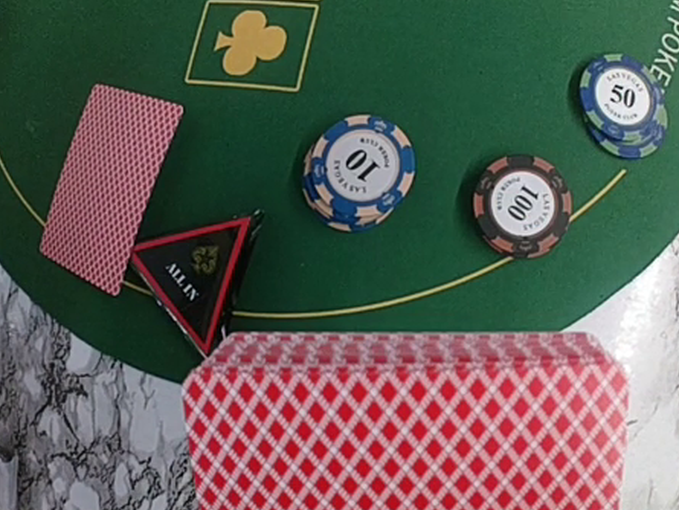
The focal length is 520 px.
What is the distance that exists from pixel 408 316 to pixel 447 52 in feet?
0.375

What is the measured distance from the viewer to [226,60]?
222 millimetres

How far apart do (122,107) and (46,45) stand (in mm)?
76

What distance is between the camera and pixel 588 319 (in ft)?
0.654

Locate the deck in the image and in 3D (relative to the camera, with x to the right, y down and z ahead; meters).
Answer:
[405,487], at (0.008, 0.031, 0.064)

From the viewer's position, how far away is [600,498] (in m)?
0.060

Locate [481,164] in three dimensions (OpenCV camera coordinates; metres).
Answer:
(0.058, -0.038, 0.205)

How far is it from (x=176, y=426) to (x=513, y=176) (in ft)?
0.613

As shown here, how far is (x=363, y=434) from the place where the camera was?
0.065m

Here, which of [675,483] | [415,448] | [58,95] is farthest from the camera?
[58,95]

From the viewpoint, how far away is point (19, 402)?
0.242m

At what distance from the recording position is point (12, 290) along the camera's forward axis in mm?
242

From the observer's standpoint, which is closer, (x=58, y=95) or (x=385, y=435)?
(x=385, y=435)

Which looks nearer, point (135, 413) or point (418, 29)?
point (418, 29)

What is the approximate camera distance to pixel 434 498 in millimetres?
63

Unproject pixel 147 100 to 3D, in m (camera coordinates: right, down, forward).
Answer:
(-0.089, -0.071, 0.220)

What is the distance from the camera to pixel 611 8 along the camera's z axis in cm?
19.6

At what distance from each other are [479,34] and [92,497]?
0.298m
